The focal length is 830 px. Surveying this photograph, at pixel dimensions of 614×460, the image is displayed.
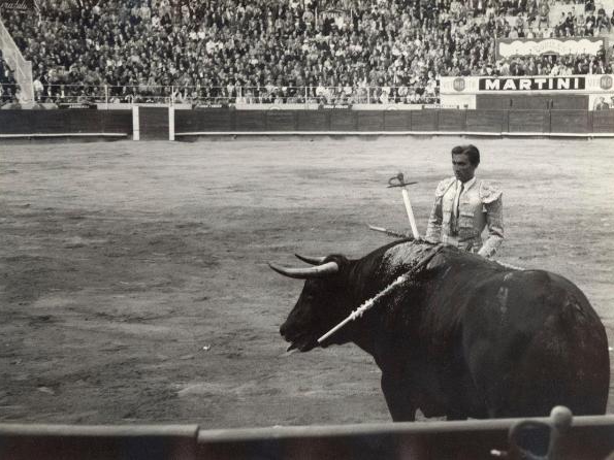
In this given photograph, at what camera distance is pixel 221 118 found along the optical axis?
23595 millimetres

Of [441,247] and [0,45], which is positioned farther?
[0,45]

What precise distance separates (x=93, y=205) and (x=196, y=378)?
22.8ft

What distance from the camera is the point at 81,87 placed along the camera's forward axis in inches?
902

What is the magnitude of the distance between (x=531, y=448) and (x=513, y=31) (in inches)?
979

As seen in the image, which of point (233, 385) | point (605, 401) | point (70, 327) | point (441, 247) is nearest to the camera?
point (605, 401)

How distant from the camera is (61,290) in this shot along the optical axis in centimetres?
657

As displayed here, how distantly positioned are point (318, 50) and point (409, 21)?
3.16m

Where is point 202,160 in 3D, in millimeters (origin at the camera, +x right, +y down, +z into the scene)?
(-2191, -1464, 17439)

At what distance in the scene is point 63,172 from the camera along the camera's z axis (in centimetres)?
1510

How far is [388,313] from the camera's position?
134 inches

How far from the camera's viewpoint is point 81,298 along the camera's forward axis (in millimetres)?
6325

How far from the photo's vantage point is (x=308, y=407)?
4121 millimetres

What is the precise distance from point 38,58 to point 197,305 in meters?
17.9

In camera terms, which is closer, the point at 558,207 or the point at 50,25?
the point at 558,207

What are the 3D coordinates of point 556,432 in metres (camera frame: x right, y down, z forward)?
(0.49, 0.40, 1.62)

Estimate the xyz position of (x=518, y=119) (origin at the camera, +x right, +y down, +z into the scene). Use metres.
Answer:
(6.02, -3.16, 23.61)

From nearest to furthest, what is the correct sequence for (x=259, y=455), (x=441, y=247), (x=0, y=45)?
(x=259, y=455) < (x=441, y=247) < (x=0, y=45)

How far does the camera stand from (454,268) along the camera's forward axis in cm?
320

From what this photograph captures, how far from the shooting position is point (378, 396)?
4293 mm

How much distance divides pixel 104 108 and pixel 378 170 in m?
10.4

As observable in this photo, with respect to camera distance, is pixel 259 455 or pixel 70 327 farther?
pixel 70 327

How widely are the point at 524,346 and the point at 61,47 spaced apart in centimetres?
2170
